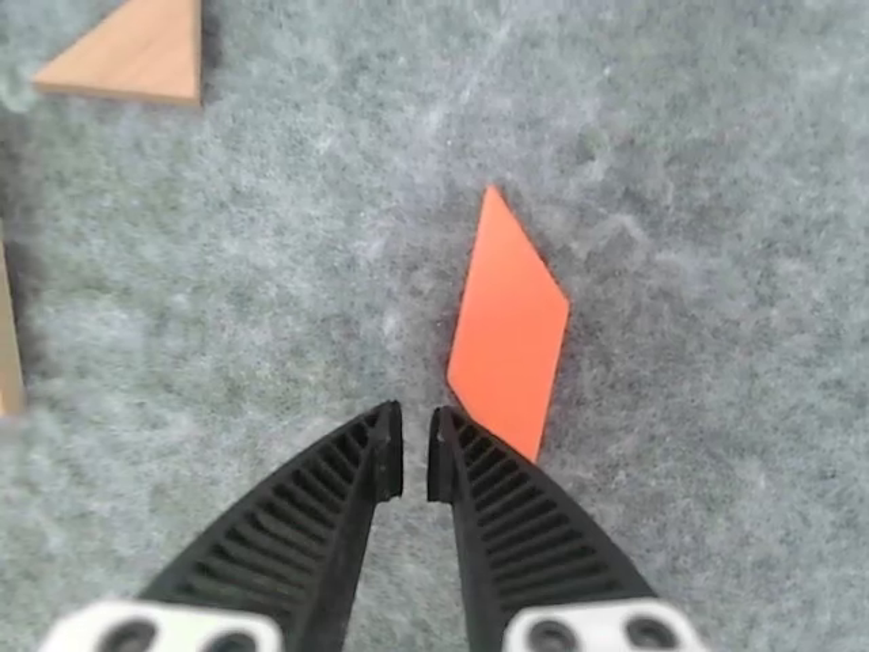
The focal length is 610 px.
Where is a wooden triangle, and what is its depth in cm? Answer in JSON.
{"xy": [136, 55], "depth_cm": 13.8}
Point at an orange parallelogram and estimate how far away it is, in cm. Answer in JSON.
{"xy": [509, 326], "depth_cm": 14.7}
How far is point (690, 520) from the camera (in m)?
0.162
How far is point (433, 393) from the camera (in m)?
0.155
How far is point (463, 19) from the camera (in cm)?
15.4
